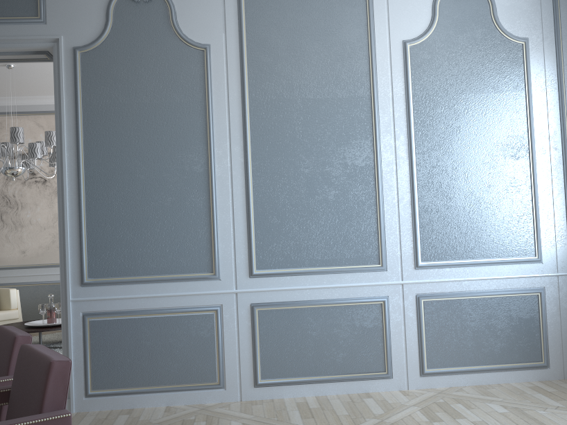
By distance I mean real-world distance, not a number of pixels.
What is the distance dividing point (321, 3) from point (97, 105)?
1.52m

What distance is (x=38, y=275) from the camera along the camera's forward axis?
7185 mm

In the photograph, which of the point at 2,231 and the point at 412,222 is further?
the point at 2,231

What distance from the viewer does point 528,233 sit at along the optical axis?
3.89 meters

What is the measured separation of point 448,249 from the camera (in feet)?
12.6

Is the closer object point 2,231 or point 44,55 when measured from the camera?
point 44,55

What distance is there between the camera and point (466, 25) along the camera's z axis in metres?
3.91

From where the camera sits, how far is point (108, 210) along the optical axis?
3700 mm

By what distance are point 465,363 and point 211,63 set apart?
95.9 inches

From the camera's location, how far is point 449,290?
3837 millimetres

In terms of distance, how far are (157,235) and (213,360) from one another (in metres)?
0.83

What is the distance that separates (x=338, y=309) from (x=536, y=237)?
1344 mm

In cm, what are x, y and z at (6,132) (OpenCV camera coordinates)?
(-324, -94, 723)

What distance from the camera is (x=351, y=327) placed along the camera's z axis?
3781 millimetres

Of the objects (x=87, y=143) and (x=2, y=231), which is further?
(x=2, y=231)

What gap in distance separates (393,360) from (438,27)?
6.93 feet

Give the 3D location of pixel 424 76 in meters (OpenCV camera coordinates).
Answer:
(0.89, -0.86, 3.88)

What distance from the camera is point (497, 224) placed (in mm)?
3875

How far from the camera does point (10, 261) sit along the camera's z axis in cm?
717

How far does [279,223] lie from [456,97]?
4.52ft

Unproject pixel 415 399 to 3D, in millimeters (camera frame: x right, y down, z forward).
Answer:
(766, 1088, 3569)
